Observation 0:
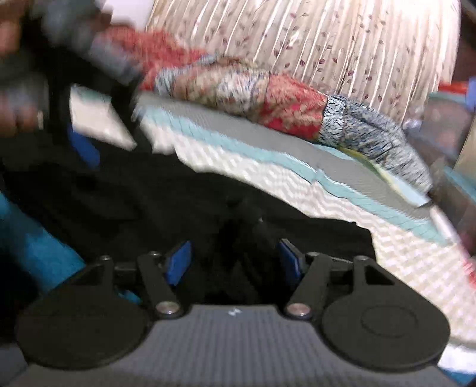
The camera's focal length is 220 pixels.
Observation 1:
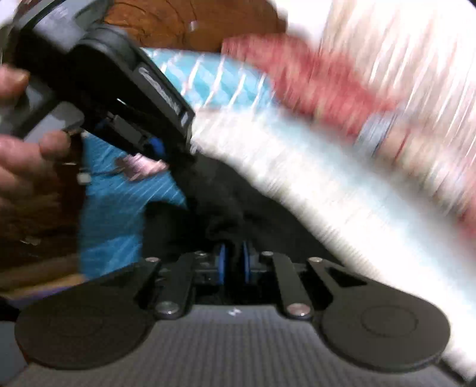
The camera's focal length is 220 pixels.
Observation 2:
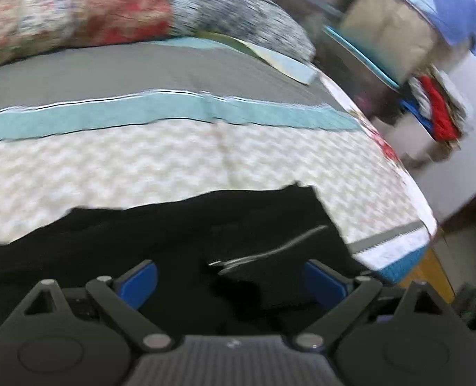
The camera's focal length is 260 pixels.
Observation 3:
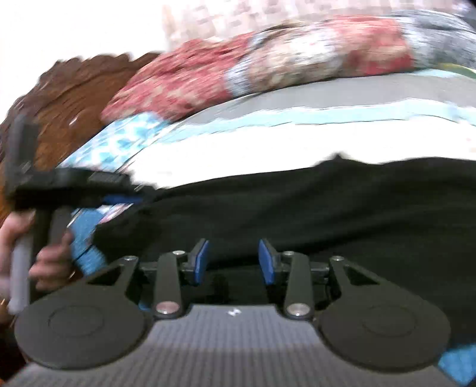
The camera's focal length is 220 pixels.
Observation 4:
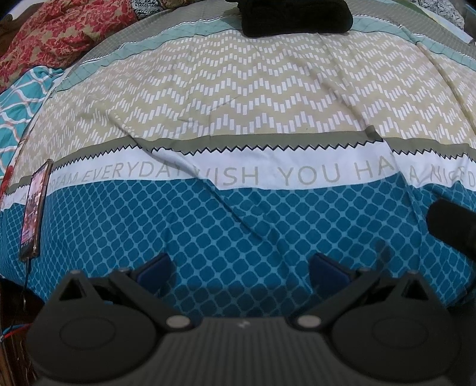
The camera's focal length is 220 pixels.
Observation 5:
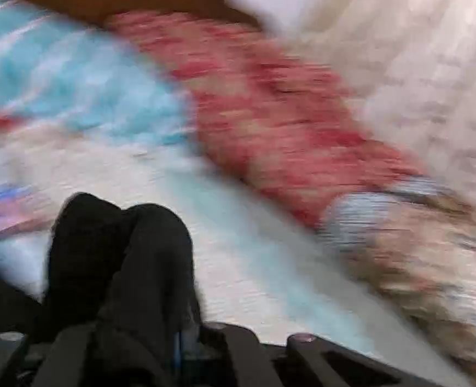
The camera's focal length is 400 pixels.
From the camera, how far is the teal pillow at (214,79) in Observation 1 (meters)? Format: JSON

{"answer_m": 0.614}

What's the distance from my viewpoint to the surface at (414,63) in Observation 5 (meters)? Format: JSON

{"answer_m": 1.270}

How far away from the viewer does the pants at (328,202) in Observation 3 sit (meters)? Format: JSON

{"answer_m": 0.222}

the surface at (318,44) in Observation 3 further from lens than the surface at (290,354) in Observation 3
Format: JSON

{"answer": true}

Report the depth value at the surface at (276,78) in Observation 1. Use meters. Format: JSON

{"answer_m": 0.752}

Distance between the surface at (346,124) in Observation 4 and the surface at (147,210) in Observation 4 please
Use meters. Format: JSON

{"answer_m": 0.205}

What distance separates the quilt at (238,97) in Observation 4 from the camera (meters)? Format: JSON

{"answer_m": 0.230}

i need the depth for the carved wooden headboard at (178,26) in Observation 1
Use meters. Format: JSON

{"answer_m": 0.713}

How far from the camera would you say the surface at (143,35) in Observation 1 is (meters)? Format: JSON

{"answer_m": 0.674}

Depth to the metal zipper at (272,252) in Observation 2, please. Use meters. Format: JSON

{"answer_m": 0.292}

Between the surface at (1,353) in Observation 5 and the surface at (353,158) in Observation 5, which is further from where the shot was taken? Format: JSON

{"answer": "surface at (353,158) in Observation 5"}

